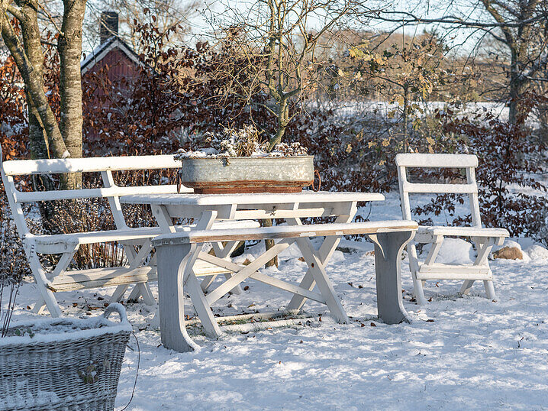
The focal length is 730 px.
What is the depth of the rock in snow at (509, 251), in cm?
701.2
